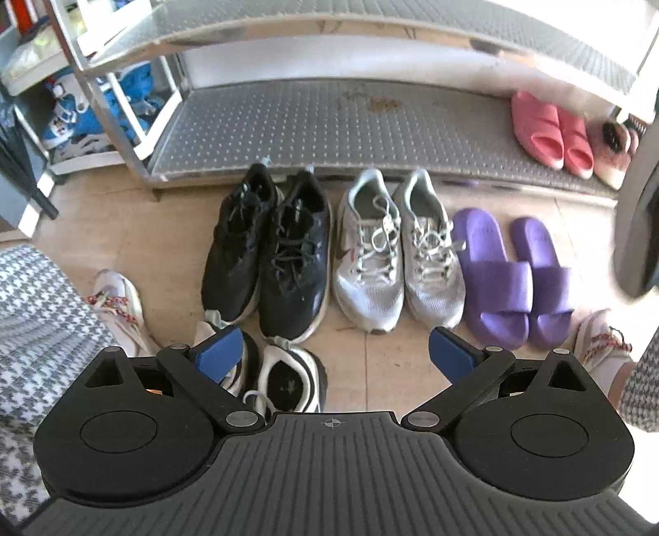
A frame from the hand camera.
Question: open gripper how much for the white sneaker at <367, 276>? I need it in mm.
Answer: 91mm.

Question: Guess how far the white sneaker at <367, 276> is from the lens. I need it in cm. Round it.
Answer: 42cm.

